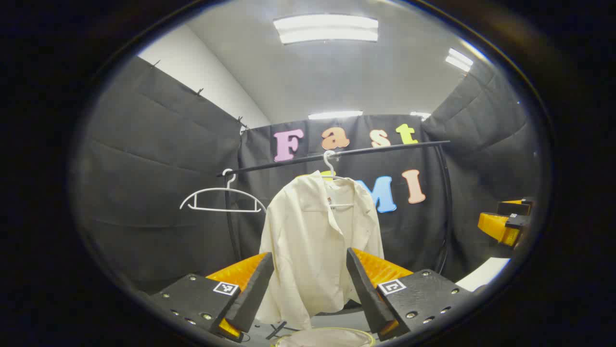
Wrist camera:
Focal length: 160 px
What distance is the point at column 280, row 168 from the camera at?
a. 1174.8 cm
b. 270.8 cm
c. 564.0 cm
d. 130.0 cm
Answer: d
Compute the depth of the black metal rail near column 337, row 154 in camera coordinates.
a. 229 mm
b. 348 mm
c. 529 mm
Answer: c
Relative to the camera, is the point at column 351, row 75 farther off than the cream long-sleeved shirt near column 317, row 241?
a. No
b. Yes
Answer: b
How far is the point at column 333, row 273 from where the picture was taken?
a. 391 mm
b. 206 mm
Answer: a
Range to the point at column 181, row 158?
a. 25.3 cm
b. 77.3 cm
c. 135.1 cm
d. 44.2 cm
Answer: b
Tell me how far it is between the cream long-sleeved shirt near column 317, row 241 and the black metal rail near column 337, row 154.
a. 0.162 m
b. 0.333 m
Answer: b
